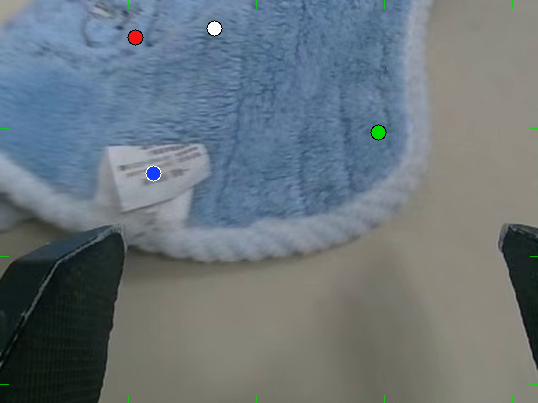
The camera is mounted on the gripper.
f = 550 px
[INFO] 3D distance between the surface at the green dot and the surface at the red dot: 7.9 centimeters
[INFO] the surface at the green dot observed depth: 14.8 centimeters
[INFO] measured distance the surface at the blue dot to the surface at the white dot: 5.4 centimeters
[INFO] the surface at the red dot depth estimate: 16.5 centimeters
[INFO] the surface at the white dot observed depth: 16.2 centimeters
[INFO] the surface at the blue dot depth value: 13.5 centimeters
